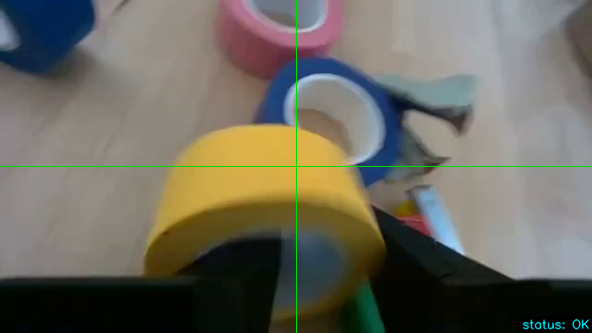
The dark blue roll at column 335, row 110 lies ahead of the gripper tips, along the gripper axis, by 0.05 m.
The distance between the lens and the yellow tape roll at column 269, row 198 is 0.06 m.
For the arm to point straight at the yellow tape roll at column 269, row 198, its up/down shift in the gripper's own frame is 0.03 m up.
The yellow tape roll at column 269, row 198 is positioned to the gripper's left.
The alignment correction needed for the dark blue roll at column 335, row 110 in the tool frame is 0.01 m to the right and 0.03 m up.
